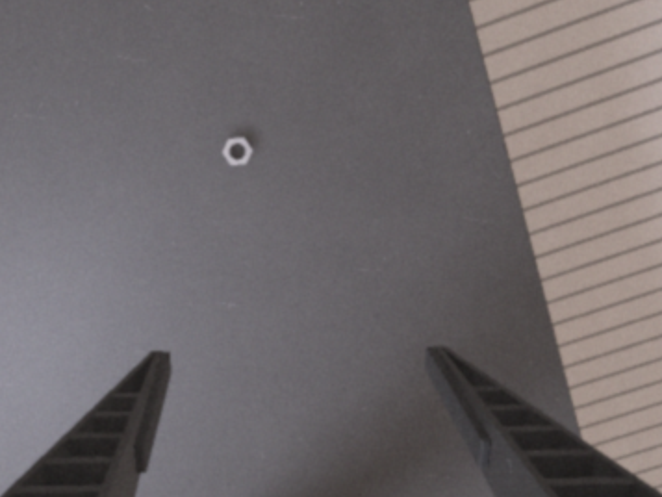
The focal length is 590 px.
depth at the surface at (488, 97) = 45.4 cm.
depth at the nut located at (238, 160) = 42.9 cm.
the surface at (158, 319) z distance from camera = 46.6 cm.
the surface at (390, 223) depth value = 47.1 cm.
camera range to the surface at (438, 271) = 48.8 cm.
